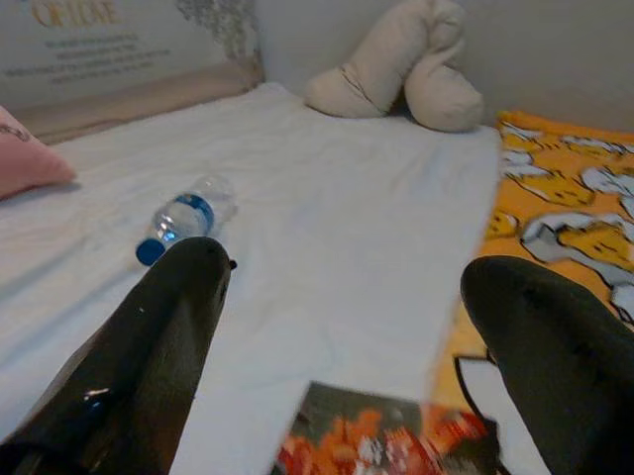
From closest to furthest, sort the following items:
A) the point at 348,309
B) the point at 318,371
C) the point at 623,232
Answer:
the point at 318,371
the point at 348,309
the point at 623,232

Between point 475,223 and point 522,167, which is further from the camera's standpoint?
point 522,167

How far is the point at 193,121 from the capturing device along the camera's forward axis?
0.930 metres

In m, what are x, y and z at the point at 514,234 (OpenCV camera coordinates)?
(0.279, -0.007, 0.558)

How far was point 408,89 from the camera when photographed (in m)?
1.021

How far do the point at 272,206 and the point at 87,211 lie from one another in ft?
0.821

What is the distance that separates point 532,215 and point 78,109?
86.9cm

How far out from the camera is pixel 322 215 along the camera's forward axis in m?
0.586

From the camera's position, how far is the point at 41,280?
0.423 m

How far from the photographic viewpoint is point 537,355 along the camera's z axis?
2.99 inches

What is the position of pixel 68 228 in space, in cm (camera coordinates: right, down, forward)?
(-30.6, -1.4, 50.9)

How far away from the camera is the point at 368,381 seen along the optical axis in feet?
1.091

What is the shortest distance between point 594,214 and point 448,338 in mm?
419

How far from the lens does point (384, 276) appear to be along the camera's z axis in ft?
1.529

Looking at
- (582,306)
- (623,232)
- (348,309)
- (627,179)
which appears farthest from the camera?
(627,179)

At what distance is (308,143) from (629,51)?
2.548 ft

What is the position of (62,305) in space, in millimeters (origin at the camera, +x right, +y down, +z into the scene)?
(-242, 64, 394)

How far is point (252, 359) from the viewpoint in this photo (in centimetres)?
34.9

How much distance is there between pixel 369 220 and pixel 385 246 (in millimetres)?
73

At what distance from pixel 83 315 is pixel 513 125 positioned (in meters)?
1.046

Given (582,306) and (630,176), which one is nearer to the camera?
(582,306)

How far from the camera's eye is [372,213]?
603 millimetres

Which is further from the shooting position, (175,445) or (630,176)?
(630,176)
